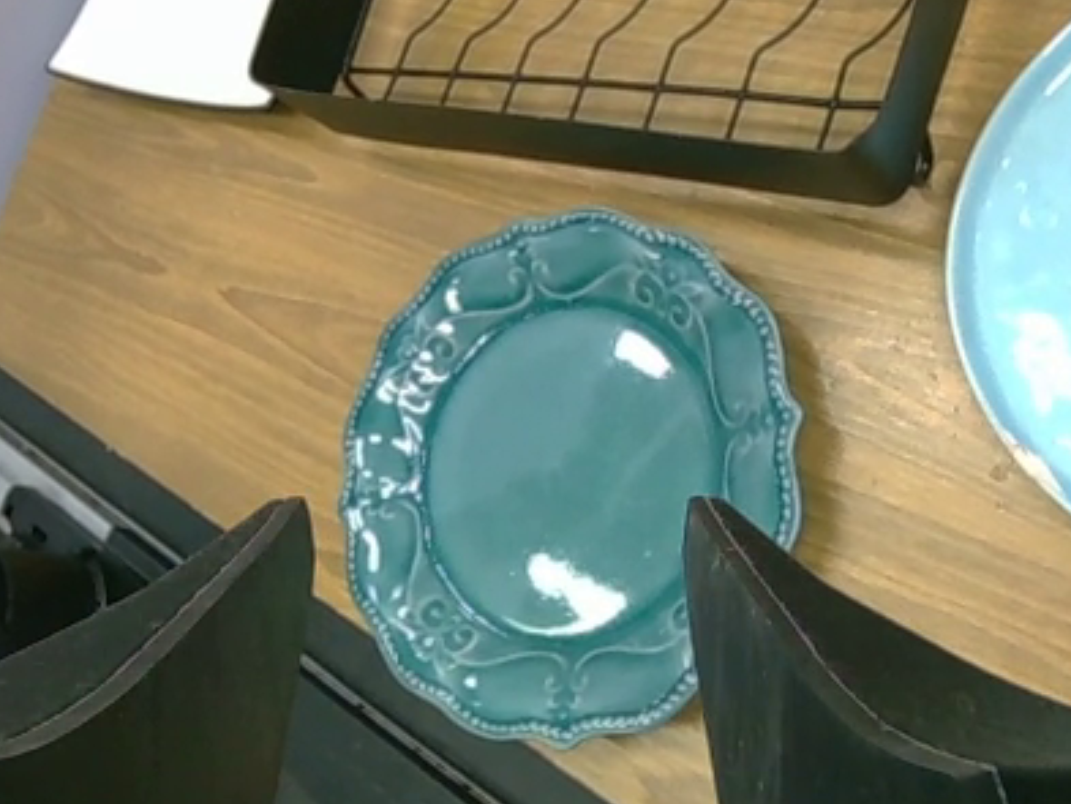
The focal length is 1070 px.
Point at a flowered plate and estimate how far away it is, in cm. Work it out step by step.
Location: (579, 380)
Edge pixels: (420, 692), (709, 253)
Size in the image = √((709 - 420)² + (692 - 253)²) = 526 px
Actual size ≈ 20.1 cm
Distance = focal length · actual size / size in the image = 1070 · 20.1 / 526 = 40.9 cm
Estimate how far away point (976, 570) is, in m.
0.341
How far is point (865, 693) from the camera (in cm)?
8.0
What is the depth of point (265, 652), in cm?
12.3
